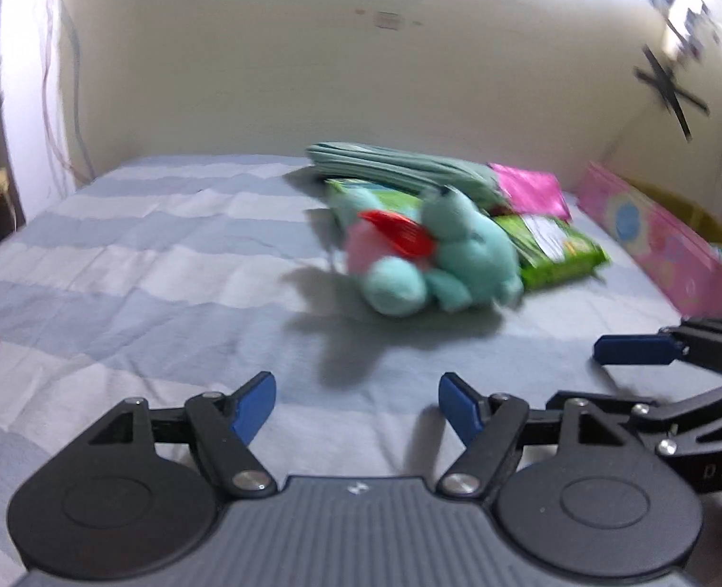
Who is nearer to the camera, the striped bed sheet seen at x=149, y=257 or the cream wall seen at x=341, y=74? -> the striped bed sheet
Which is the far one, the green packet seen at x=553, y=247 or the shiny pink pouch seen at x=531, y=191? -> the shiny pink pouch
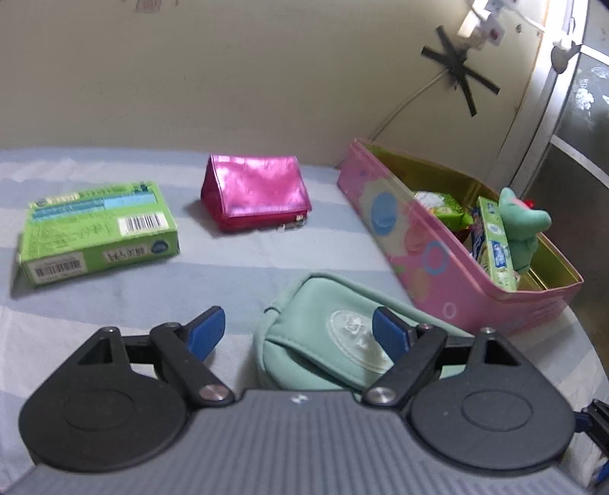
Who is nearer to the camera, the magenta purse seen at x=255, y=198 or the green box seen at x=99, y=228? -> the green box
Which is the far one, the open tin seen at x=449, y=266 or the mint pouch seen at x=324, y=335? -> the open tin
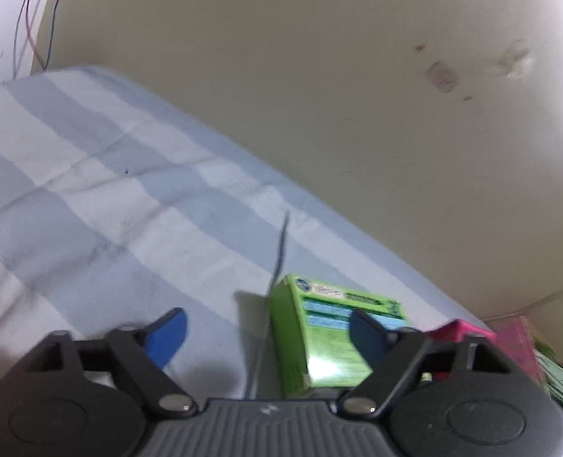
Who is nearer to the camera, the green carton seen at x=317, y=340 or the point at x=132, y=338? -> the point at x=132, y=338
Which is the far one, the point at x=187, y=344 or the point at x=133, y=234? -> the point at x=133, y=234
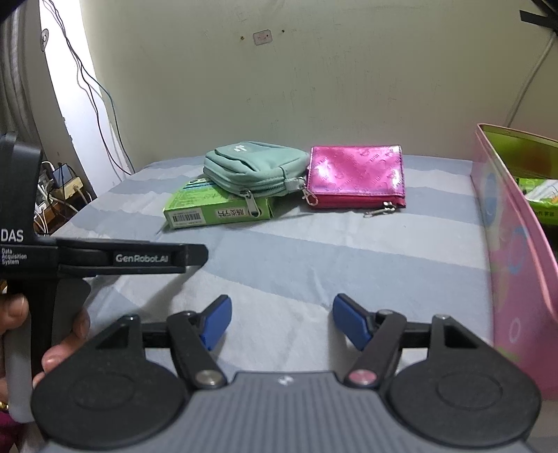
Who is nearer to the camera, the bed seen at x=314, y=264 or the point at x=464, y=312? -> the point at x=464, y=312
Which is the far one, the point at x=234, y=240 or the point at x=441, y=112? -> the point at x=441, y=112
